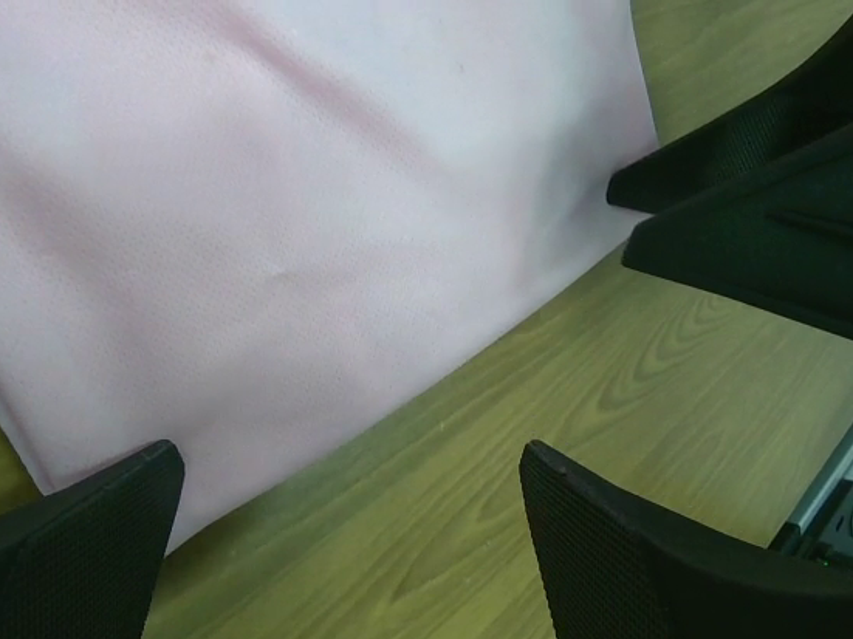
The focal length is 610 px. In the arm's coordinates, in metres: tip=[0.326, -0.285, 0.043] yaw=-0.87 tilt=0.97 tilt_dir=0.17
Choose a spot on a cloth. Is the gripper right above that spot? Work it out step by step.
Cloth: pixel (217, 228)
Going straight down, the gripper lands at: (288, 438)
Offset right in the picture: about -0.022 m
Offset up in the picture: about 0.056 m
Picture right, in the arm's axes = (cos(yaw), sin(yaw)) = (cos(-0.87), sin(-0.87)) = (0.645, -0.764)
Picture up, in the arm's axes = (-sin(yaw), cos(yaw)) = (0.764, 0.645)
Move = offset right * picture right + offset up * picture up = -0.022 * (0.645, -0.764) + 0.056 * (0.764, 0.645) = (0.029, 0.053) m
Goal = tip + move = (0.326, -0.285) + (0.029, 0.053) = (0.355, -0.232) m
Distance to move = sqrt(0.029^2 + 0.053^2) = 0.060 m
Lined up (within 0.02 m)? 0.060 >= 0.02, so no
